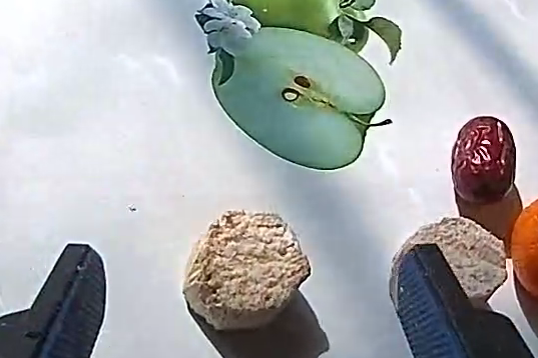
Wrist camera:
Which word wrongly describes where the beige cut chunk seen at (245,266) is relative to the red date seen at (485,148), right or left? right
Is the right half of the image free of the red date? no
